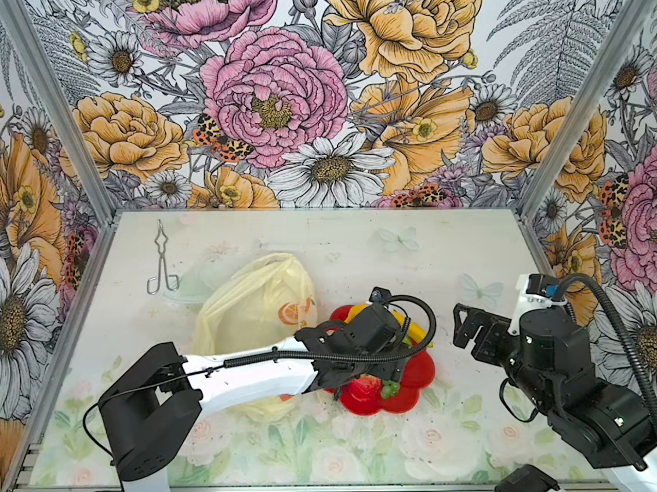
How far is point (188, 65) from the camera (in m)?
0.954
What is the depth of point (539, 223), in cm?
123.2
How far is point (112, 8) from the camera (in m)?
0.867
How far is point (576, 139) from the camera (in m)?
1.061
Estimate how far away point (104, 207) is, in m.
1.236
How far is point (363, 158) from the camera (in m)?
1.144
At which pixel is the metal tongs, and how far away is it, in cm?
(160, 240), 118.0 cm
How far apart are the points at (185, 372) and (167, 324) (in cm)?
55.8
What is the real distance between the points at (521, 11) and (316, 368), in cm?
81.7
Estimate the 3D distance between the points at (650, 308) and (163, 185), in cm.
115.0
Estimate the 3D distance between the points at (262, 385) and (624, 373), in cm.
81.7
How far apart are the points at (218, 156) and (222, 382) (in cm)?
76.4
